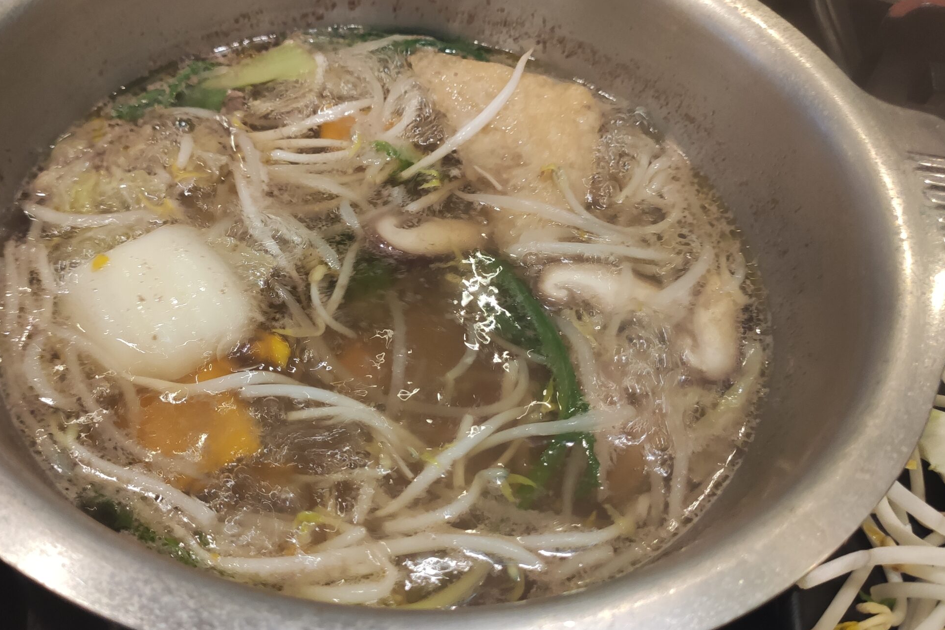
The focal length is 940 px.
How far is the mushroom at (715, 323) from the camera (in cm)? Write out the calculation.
Endpoints: (726, 269), (705, 376)
True span: about 2.6 cm
Span in the image = sqrt((726 - 705)^2 + (376 - 269)^2) = 109 px
Depth = focal length * true span / span in the image = 940 * 2.6 / 109 = 22.4 cm
